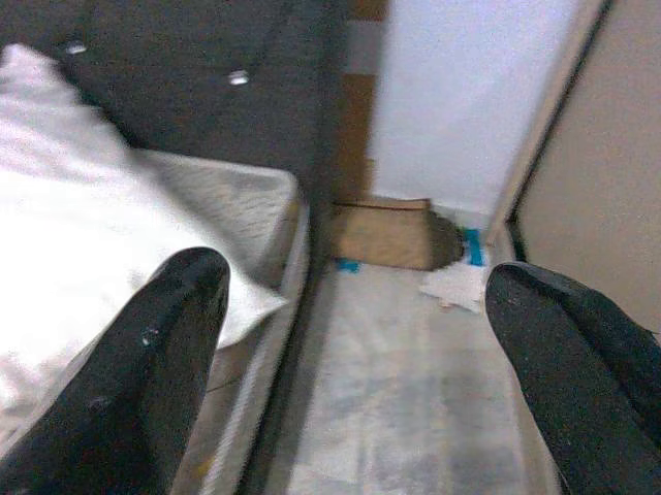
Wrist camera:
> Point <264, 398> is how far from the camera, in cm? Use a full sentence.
Point <264, 398> appears at a camera distance of 63.5 centimetres.
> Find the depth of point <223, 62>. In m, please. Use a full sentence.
Point <223, 62> has a depth from the camera of 0.624 metres.
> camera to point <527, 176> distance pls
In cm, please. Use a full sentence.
The depth of point <527, 176> is 106.0 centimetres.
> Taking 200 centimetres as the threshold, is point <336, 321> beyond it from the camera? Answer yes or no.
no
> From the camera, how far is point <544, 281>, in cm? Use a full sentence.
Point <544, 281> has a depth from the camera of 8.4 centimetres.
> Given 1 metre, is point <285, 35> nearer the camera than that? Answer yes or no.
yes
